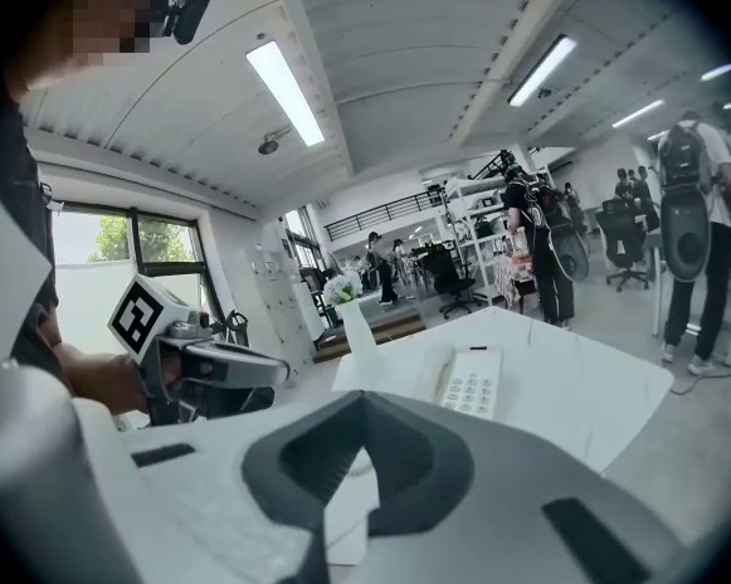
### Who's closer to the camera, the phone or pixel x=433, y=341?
the phone

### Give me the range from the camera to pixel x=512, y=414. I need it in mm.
241 millimeters

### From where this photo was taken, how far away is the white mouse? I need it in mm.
not in view

